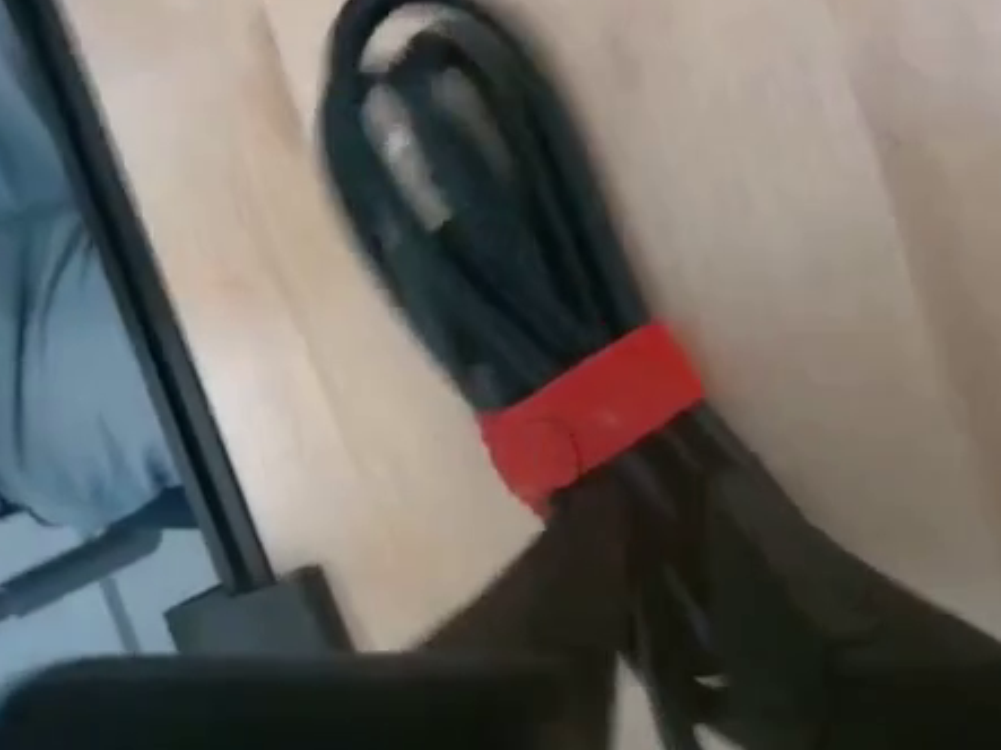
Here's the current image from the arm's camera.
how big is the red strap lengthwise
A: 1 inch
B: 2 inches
A

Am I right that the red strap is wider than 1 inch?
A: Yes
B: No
B

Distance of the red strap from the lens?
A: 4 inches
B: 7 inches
A

